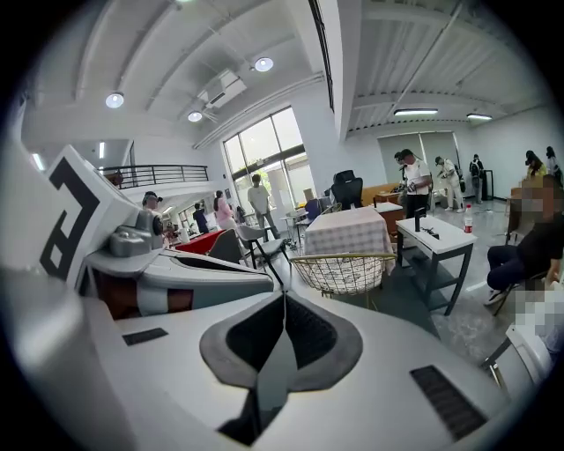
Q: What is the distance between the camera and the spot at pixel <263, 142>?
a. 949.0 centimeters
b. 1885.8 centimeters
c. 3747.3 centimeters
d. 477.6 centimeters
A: d
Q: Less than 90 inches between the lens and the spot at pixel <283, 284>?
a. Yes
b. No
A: a
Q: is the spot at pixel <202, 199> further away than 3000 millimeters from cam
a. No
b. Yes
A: b
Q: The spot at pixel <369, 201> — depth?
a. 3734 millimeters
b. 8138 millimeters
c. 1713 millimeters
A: a
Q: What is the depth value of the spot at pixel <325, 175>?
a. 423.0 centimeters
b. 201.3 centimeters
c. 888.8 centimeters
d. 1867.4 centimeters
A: a
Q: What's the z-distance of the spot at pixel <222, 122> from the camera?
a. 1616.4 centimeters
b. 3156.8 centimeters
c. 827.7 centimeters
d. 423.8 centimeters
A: d
